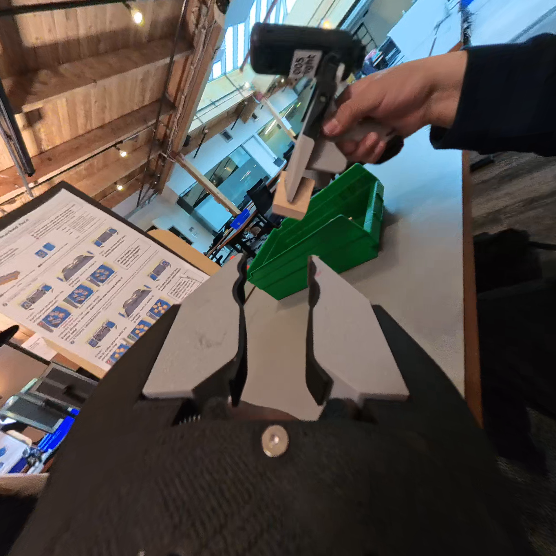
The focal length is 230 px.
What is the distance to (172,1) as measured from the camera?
3334 mm

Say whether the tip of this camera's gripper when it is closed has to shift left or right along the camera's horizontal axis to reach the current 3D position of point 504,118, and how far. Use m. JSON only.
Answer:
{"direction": "right", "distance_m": 0.219}

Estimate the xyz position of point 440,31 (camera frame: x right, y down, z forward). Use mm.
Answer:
(1326, -2016, 1905)

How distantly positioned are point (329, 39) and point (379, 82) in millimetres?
73

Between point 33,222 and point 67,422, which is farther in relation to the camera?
point 67,422

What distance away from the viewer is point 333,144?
25.6cm

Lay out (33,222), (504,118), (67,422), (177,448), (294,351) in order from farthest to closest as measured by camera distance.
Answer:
1. (67,422)
2. (33,222)
3. (294,351)
4. (504,118)
5. (177,448)

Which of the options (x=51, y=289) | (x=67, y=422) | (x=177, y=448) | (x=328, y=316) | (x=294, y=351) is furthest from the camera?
(x=67, y=422)

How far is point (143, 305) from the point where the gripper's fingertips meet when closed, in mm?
487

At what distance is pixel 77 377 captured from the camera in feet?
4.480

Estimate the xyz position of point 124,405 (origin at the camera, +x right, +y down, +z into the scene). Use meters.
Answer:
(-0.039, 0.032, 0.060)

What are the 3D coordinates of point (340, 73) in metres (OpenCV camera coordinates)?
(0.069, -0.228, 0.260)

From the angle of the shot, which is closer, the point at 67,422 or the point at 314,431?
the point at 314,431

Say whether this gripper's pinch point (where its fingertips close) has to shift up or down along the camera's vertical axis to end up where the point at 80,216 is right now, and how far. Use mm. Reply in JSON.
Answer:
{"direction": "up", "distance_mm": 134}

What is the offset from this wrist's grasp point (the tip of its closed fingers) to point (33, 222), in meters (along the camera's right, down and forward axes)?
(-0.553, -0.112, 0.375)

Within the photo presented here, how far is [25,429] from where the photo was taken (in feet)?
6.772

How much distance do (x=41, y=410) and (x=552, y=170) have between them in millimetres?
3122

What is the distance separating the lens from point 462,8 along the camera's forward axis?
2.282 meters

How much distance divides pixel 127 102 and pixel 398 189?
5.460 m

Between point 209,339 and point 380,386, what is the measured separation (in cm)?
5.4

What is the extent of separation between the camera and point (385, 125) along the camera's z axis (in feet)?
0.869

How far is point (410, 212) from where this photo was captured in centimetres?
40.2

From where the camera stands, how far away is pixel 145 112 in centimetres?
452.3

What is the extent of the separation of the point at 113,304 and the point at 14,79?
373.2 cm

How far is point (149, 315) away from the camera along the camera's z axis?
1.715ft

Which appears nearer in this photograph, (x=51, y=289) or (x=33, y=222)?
(x=51, y=289)

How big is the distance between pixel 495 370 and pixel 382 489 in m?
0.453
